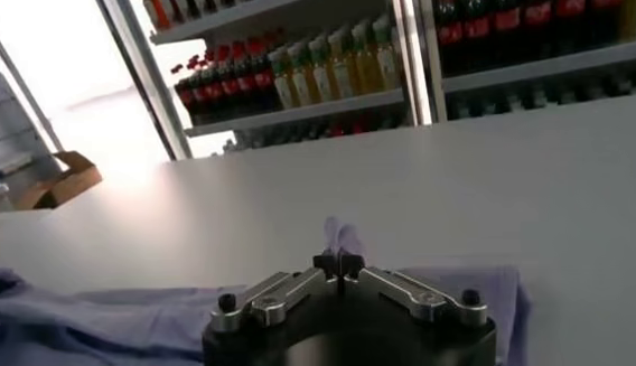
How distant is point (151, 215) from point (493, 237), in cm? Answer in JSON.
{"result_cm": 50.8}
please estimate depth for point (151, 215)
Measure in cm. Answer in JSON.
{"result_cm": 60.6}
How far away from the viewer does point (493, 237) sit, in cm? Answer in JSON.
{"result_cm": 33.2}
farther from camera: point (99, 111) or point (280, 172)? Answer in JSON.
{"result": "point (99, 111)"}
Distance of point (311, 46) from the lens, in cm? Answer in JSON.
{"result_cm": 114.7}
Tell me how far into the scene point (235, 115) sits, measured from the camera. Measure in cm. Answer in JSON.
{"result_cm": 137.2}
